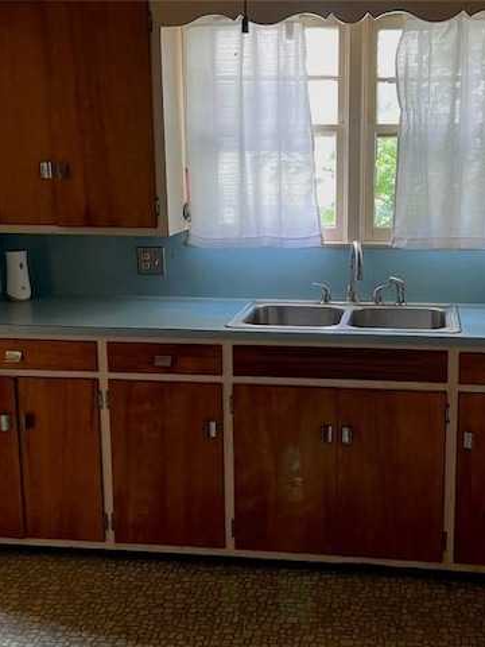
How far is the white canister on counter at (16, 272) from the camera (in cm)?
321.9
